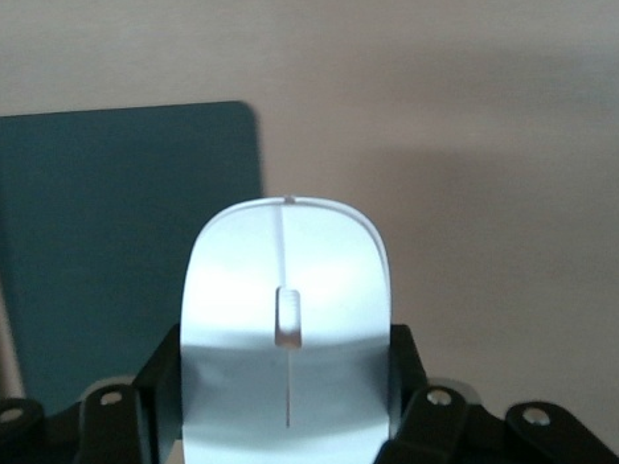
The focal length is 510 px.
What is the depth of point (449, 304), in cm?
29.2
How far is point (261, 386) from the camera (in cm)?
13.5
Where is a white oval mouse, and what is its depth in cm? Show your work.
Pixel: (286, 325)
Endpoints: (181, 340), (388, 340)
Apparent span = 388 - 181 = 207 px
Real span ≈ 5.5 cm
Distance from the camera = focal length · real span / apparent span = 510 · 5.5 / 207 = 13.6 cm
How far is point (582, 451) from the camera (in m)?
0.095
